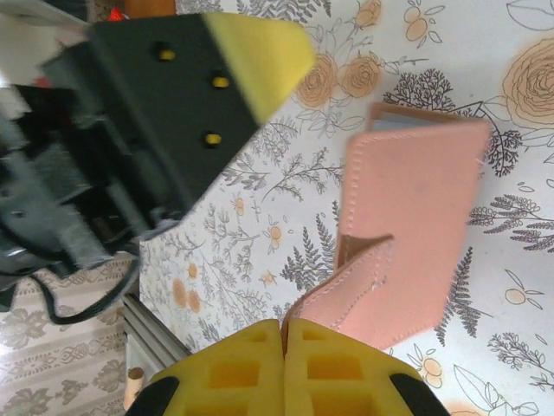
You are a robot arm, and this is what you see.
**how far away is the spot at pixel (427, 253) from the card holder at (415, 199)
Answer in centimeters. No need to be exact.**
~3 cm

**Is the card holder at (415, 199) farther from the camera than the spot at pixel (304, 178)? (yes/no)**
no

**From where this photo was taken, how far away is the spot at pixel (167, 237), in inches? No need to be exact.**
~19 in

